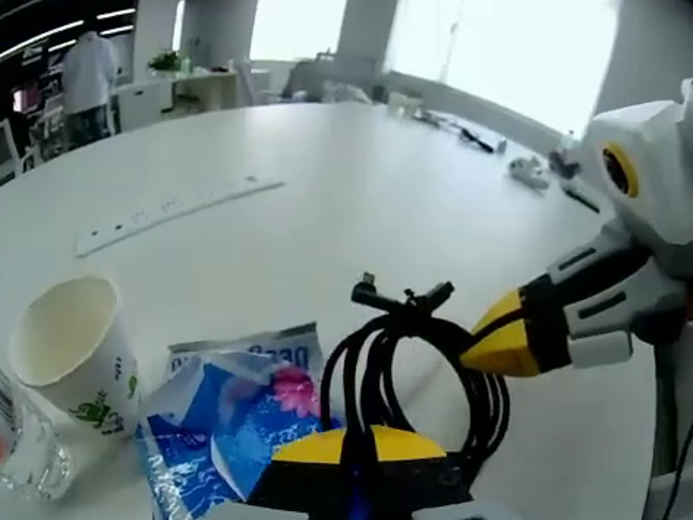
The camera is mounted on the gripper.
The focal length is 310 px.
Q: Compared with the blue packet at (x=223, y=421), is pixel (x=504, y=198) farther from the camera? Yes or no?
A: yes
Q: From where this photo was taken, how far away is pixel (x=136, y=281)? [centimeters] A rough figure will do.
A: 24 centimeters
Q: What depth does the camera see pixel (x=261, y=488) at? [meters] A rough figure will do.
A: 0.06 meters
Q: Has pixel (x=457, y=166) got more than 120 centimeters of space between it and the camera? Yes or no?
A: no
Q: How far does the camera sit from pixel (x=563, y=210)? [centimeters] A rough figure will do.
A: 64 centimeters
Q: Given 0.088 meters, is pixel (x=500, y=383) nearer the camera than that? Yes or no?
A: no
